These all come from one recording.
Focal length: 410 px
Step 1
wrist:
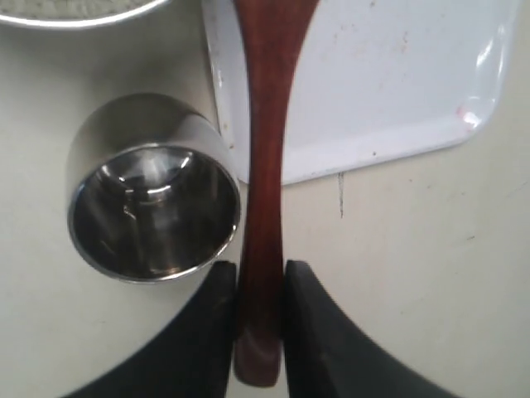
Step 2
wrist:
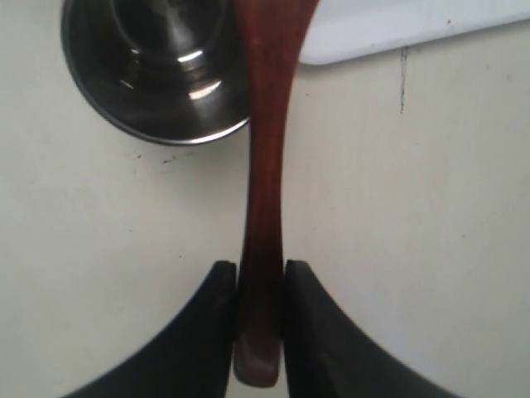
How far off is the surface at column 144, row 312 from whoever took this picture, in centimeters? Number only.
28
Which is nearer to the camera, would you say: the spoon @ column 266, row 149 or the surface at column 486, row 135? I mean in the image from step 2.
spoon @ column 266, row 149
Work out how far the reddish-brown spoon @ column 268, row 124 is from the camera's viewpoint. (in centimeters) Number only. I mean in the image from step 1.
9
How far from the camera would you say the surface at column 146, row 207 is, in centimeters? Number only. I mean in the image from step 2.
24
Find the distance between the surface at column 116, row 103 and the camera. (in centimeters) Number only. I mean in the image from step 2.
13
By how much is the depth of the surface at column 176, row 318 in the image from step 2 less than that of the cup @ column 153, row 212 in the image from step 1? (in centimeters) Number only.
13
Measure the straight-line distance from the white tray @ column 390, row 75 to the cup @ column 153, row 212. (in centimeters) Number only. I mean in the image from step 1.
16
